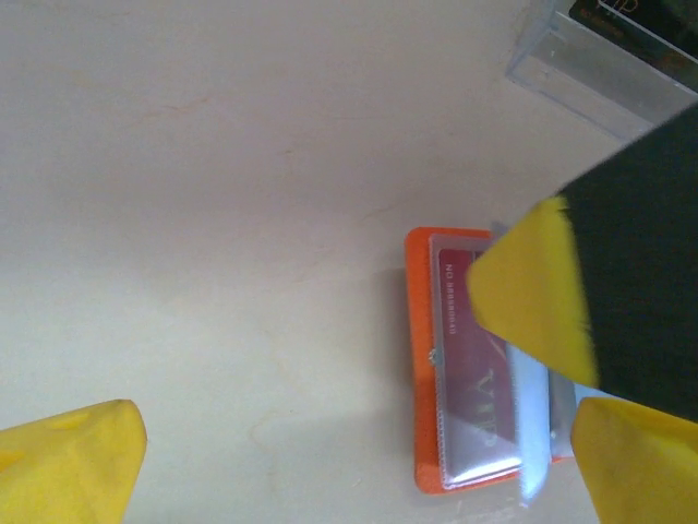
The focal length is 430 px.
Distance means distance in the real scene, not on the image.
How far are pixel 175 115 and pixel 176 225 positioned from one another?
0.049m

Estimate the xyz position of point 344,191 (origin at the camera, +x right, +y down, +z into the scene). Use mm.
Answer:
(-2, -31, 194)

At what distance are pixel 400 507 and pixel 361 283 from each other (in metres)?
0.094

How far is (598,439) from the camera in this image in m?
0.085

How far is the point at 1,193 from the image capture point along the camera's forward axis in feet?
0.536

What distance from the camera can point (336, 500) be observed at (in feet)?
0.559

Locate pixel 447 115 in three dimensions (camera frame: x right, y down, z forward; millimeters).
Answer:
(49, -73, 213)

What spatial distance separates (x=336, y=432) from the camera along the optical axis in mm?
175

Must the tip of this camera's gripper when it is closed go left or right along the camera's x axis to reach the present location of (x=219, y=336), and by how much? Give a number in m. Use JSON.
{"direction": "left", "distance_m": 0.054}

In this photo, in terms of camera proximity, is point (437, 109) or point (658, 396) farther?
point (437, 109)

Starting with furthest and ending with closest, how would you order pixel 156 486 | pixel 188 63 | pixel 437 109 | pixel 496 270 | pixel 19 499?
1. pixel 437 109
2. pixel 188 63
3. pixel 156 486
4. pixel 496 270
5. pixel 19 499

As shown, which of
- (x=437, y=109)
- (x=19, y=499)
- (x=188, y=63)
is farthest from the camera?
(x=437, y=109)

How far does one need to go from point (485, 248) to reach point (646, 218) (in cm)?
11.0

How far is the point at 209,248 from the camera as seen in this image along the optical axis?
0.177m

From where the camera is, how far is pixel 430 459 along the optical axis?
0.157 meters

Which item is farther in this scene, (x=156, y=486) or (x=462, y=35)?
(x=462, y=35)

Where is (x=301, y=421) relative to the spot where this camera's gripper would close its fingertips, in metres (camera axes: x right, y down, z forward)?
(-0.021, 0.030, 0.079)

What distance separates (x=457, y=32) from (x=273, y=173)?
0.126 metres

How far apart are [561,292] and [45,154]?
190mm

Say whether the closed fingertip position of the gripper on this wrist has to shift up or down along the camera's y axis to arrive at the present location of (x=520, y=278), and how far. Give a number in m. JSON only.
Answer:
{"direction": "up", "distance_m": 0.031}

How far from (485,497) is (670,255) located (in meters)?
0.157

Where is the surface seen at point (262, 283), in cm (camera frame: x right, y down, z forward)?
(-3.6, 0.9, 17.9)

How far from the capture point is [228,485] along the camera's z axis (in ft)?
0.534

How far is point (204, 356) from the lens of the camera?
6.65 inches

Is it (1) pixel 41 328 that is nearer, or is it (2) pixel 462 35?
(1) pixel 41 328

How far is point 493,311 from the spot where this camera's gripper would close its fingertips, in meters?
0.039

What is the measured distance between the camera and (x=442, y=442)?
0.157 meters
